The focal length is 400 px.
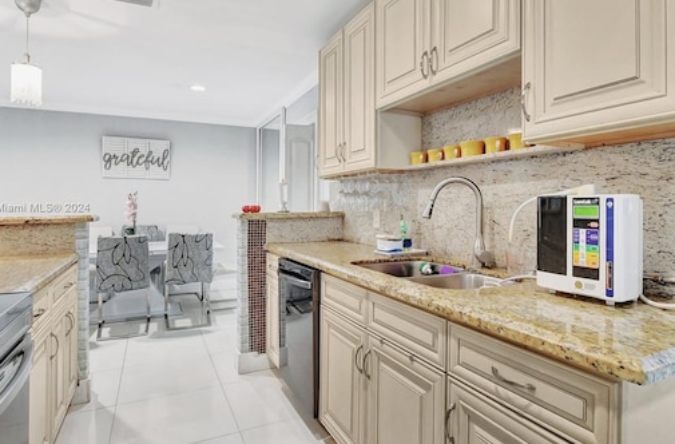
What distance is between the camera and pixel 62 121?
17.5 feet

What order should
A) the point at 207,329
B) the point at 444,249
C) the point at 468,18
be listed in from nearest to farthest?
1. the point at 468,18
2. the point at 444,249
3. the point at 207,329

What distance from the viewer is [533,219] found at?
1678 mm

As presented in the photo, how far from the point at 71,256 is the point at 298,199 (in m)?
2.32

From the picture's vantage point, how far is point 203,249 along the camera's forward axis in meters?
4.22

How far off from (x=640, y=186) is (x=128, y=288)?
4.01 m

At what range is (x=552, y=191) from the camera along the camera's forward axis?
1.59 metres

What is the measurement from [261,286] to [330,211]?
0.80 metres

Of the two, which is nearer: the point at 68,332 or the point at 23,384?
the point at 23,384

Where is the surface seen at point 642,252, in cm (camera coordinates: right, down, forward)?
(90, 9, 117)

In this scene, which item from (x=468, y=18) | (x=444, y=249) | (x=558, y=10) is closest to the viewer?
(x=558, y=10)

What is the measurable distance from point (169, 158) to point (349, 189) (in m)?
3.66

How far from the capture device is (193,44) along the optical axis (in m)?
3.23

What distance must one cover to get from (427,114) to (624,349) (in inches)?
70.9

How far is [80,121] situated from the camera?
5406 millimetres

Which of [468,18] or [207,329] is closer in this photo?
[468,18]

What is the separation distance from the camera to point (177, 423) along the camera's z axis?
2300 millimetres

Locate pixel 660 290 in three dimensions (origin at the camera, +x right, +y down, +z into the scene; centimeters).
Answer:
(100, 21, 123)

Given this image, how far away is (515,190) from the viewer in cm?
177

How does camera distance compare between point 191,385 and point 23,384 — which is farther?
point 191,385

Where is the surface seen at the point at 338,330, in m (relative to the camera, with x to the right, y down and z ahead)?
(0.01, 0.50, 1.89)

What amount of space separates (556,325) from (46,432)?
6.88ft

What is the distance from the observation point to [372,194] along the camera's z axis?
9.50 feet
